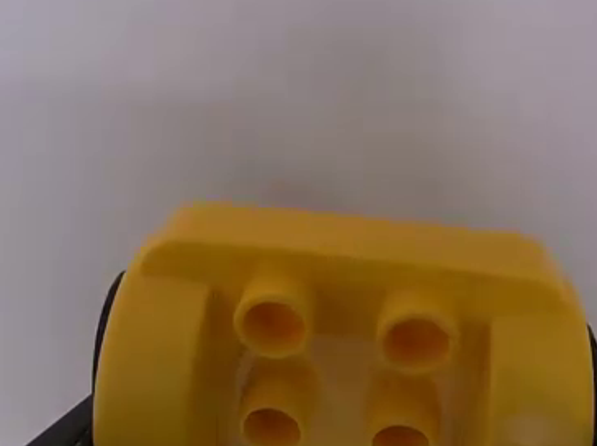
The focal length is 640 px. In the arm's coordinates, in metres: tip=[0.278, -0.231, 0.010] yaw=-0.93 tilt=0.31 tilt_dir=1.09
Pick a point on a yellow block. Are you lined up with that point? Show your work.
Yellow block: pixel (342, 363)
Where the gripper would land: (327, 419)
Offset right in the image ≈ 0.004 m
Offset up in the image ≈ 0.018 m
Image right, in the arm's axes = (cos(yaw), sin(yaw)) = (cos(-0.93), sin(-0.93)) = (0.598, -0.802)
Image up, in the arm's axes = (-sin(yaw), cos(yaw)) = (0.802, 0.598)
Move = offset right × image right + offset up × image up = 0.004 × (0.598, -0.802) + 0.018 × (0.802, 0.598) = (0.017, 0.008) m
Goal = tip + move = (0.278, -0.231) + (0.017, 0.008) = (0.295, -0.223) m
Distance to move = √(0.017² + 0.008²) = 0.019 m
Lined up (within 0.02 m)? 0.019 < 0.02, so yes
